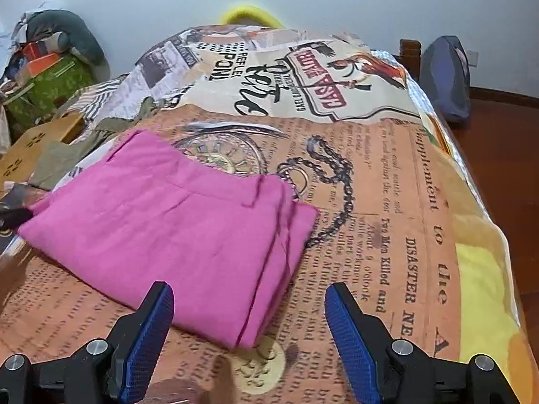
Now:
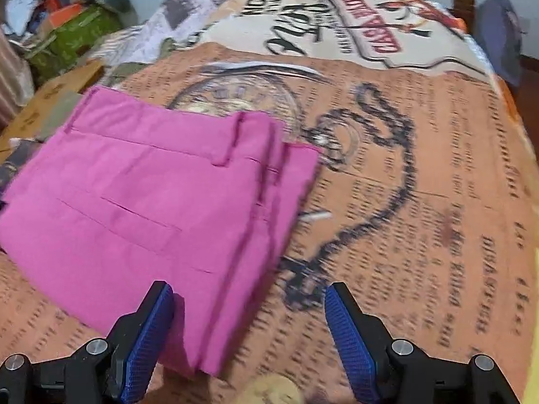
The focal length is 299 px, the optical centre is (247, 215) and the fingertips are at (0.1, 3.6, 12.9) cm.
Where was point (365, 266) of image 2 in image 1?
[316, 265]
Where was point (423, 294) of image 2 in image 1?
[361, 279]
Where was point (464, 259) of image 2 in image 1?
[391, 254]
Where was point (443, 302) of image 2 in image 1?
[376, 283]
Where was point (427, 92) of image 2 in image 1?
[364, 138]
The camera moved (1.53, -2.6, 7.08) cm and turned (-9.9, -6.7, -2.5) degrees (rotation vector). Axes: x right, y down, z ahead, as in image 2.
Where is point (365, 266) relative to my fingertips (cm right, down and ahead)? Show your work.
Match in image 1: (316, 265)
Lens distortion: small
With the camera's turn undone = (316, 265) rotated by (9.9, 6.7, 2.5) degrees = (352, 217)
Parallax in y = 217 − 266 = -49 px
Pixels from centre = 217 − 215 = 2 px
Depth = (focal length × move down − pixels from centre × move ahead) / parallax = (299 × (-2.6) − 2 × 7.08) / (-49) = (-777.4 − 14.16) / (-49) = -791.56 / (-49) = 16.2 cm
Right of the camera ≈ 6.8 cm
Down from the camera ≈ 2.9 cm
Offset = (right, down, depth) − fingertips = (6.8, 2.9, 16.2) − (0.1, 3.6, 12.9) = (6.7, -0.7, 3.3) cm
Between the fingers? no
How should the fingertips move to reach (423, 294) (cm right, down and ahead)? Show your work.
Match in image 1: (361, 279)
Lens distortion: too large to triangulate
Estimated depth ≈ 13.7 cm
Right of the camera ≈ 9.5 cm
Down from the camera ≈ 4.2 cm
Offset = (right, down, depth) − fingertips = (9.5, 4.2, 13.7) − (0.1, 3.6, 12.9) = (9.4, 0.6, 0.8) cm
Between the fingers? no
